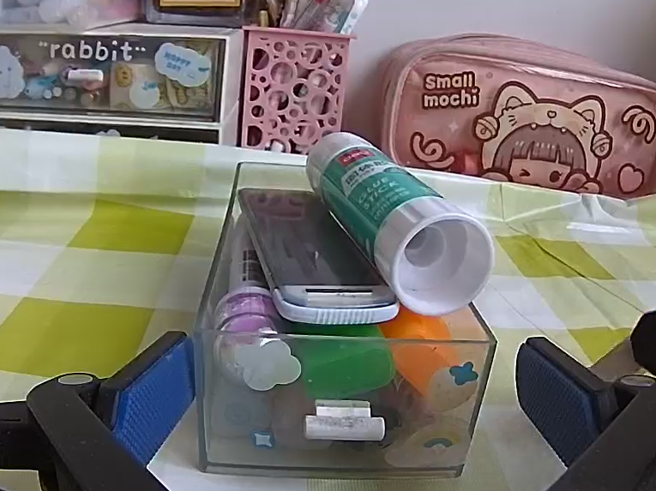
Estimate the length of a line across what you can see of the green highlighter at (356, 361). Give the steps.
Actual size ~ 2.3 cm
Opposite edges: (299, 361), (393, 361)
Size in the image = 393 - 299 = 94 px
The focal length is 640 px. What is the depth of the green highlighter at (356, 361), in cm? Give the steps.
Depth = focal length * actual size / size in the image = 640 * 2.3 / 94 = 15.7 cm
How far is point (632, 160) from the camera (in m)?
0.449
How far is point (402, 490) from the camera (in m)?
0.158
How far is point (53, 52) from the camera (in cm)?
32.1
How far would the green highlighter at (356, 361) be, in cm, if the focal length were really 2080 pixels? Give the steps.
Depth = focal length * actual size / size in the image = 2080 * 2.3 / 94 = 50.9 cm
